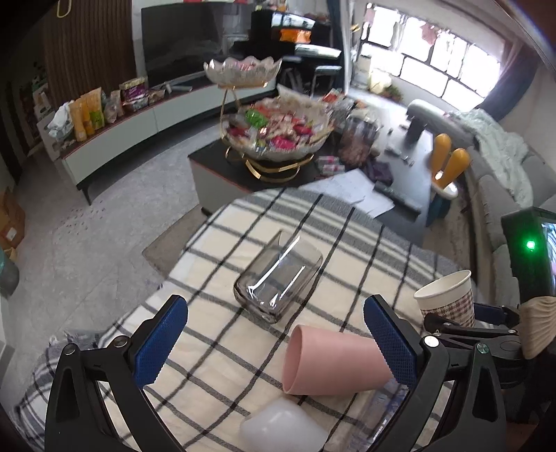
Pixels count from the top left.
What depth would a depth sensor at the camera report for the spot at x=189, y=79, in centimetres? Roughly is fine.
133
distance from camera to the spot at x=227, y=402, in centimetres? Roughly is fine.
18
Distance of the spot at x=124, y=293 from the lens, in centimetres? Roughly is fine.
71
Quick check: how far is the spot at x=227, y=402 from the spot at x=419, y=264, in centimetres? Roughly is fine.
35
How long would a straight line from the spot at x=189, y=79 to the spot at x=322, y=186 be, in centimetres? Roughly is fine.
166
